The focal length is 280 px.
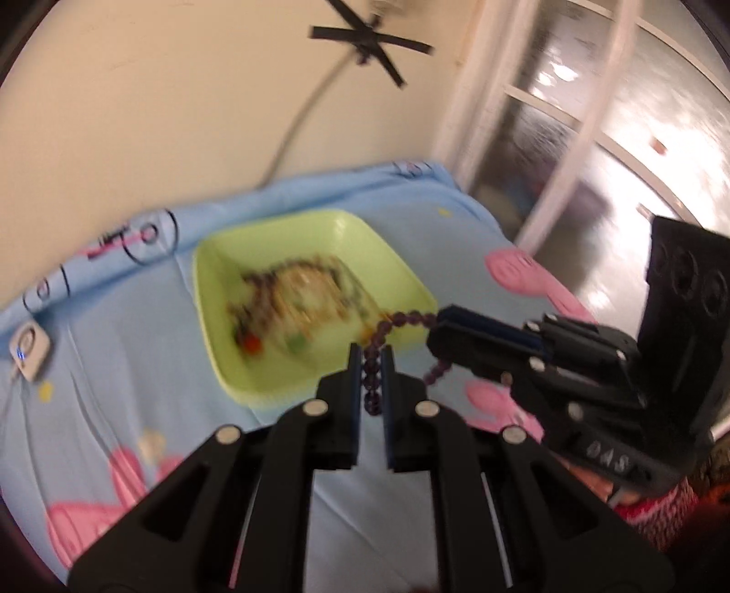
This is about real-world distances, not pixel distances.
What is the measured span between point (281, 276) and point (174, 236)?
13.2 cm

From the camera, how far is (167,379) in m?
0.177

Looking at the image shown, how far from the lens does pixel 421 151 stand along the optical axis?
1.670 feet

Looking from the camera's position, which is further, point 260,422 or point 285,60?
point 285,60

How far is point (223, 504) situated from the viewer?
0.142 feet

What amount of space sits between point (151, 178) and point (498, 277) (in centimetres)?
44.1

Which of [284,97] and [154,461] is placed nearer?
[154,461]

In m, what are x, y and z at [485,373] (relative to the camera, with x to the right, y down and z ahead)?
(0.048, 0.034, 0.104)

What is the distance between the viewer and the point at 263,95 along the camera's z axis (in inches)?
9.76

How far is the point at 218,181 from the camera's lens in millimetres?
286

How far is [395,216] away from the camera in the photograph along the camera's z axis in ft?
1.292

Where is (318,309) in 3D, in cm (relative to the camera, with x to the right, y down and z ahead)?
(-4.5, 1.7, 25.7)

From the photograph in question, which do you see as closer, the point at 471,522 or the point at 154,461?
the point at 471,522

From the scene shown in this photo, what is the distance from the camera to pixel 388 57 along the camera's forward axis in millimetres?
305

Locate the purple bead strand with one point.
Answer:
(372, 388)

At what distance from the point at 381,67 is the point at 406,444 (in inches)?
17.38

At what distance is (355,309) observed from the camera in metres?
0.266

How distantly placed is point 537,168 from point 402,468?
22.45 inches
